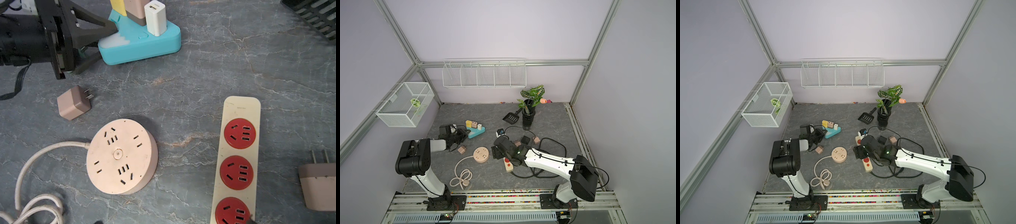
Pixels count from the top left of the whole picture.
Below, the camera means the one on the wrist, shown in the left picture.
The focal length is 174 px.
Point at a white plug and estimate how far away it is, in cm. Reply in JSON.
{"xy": [155, 18], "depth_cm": 25.1}
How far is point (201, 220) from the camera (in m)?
0.223
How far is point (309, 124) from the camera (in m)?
0.230
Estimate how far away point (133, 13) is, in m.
0.274
